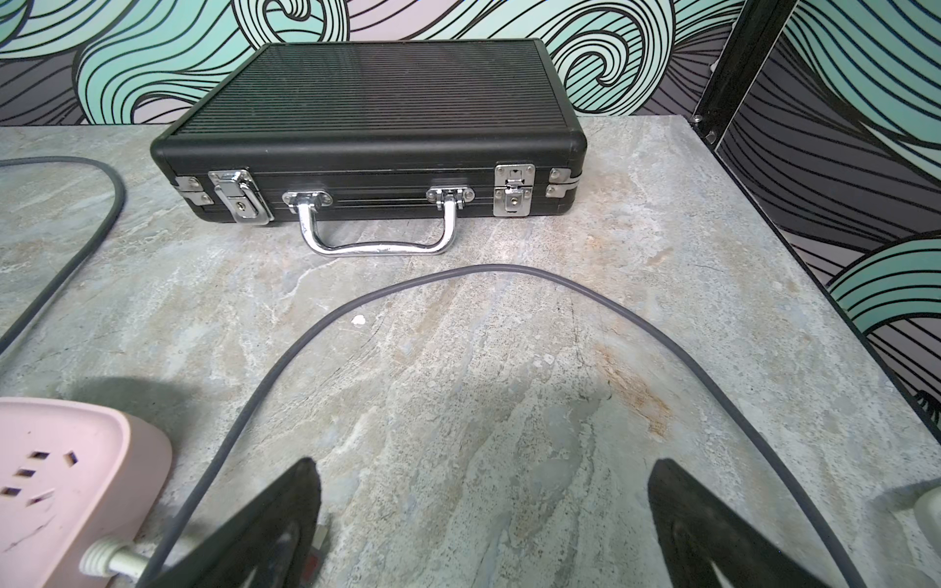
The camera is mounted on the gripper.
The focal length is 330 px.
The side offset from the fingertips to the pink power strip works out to 153 mm to the left.
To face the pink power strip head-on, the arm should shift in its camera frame down.
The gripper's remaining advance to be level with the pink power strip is 21 mm.
